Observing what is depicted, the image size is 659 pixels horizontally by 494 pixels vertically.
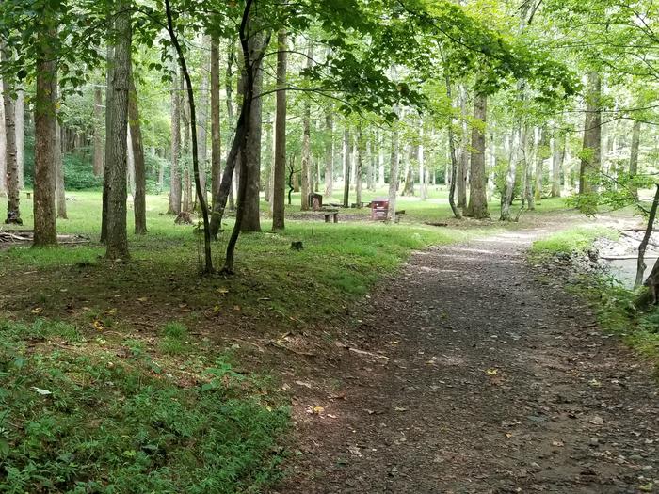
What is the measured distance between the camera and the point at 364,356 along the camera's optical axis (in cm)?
665

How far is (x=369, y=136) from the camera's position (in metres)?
24.9

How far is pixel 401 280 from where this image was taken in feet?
36.6

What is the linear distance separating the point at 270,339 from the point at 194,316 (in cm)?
99

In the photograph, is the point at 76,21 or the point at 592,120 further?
the point at 592,120

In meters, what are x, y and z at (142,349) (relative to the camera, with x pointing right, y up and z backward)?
(-1.85, -1.02, -5.03)

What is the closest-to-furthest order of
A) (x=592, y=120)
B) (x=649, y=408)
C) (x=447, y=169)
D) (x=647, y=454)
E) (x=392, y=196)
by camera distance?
(x=647, y=454), (x=649, y=408), (x=392, y=196), (x=592, y=120), (x=447, y=169)

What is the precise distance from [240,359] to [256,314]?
1396 millimetres

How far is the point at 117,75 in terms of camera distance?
806cm

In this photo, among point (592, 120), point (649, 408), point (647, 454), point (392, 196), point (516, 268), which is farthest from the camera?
point (592, 120)

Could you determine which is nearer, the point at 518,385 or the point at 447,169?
the point at 518,385

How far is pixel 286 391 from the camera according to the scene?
5074mm

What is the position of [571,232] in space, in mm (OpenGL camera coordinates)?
(8900, 518, -18656)

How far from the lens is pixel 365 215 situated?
27.5m

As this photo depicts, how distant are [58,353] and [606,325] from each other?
23.6ft

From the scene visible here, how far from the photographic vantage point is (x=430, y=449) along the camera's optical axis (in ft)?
14.4

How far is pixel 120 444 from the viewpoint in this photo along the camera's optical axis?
3238 mm

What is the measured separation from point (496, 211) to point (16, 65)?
92.9 feet

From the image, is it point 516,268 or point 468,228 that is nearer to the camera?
point 516,268

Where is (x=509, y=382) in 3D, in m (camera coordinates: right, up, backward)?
(2.09, -1.57, -5.88)

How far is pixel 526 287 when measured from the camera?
10.7 metres

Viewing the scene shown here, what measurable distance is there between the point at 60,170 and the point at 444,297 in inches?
561

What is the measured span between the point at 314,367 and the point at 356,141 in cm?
2341
